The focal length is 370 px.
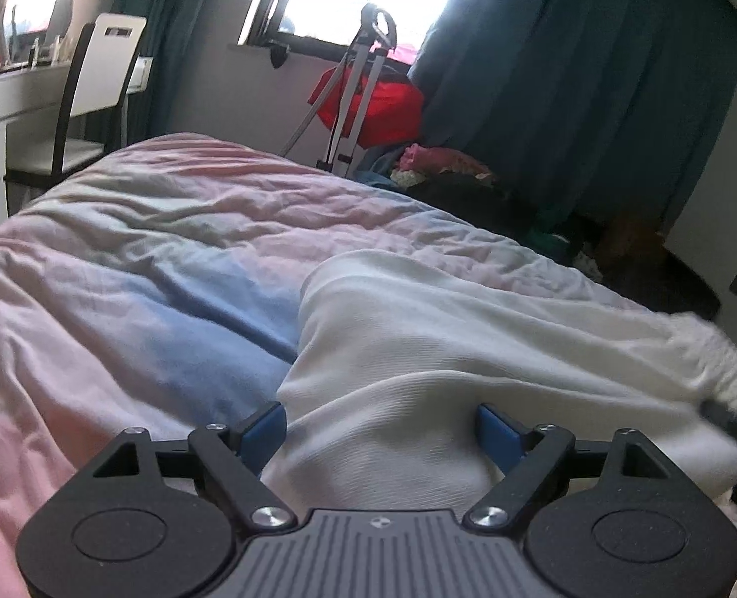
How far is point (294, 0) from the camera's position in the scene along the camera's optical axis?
4.610ft

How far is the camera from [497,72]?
4.385ft

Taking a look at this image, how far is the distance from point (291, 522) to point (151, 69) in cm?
209.3

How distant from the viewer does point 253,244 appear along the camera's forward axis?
392 millimetres

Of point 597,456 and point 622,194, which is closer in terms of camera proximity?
point 597,456

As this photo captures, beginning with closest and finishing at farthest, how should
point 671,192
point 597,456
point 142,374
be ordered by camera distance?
point 597,456 < point 142,374 < point 671,192

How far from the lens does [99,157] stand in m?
1.144

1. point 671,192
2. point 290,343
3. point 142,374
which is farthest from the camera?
point 671,192

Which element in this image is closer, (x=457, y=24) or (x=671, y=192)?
(x=457, y=24)

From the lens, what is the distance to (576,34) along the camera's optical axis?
120.7cm

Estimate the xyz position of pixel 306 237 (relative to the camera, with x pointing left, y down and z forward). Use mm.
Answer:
(72, -71, 428)

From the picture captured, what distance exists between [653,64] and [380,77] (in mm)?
1467

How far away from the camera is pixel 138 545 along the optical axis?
44mm

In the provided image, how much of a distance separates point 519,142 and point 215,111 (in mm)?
1465

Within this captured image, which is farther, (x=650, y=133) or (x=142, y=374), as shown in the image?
(x=650, y=133)

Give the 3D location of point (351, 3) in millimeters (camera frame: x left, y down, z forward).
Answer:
(97, -1441, 1407)

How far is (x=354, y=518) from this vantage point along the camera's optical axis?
59 millimetres

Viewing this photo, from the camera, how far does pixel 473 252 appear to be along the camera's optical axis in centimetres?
59.6

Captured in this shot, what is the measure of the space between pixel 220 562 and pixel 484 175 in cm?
143.0

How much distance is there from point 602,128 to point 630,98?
25.5cm

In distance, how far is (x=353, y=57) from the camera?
3.404ft

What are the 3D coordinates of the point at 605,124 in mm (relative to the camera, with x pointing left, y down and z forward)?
(-1146, -873, 1426)

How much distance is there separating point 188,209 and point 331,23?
5.419ft
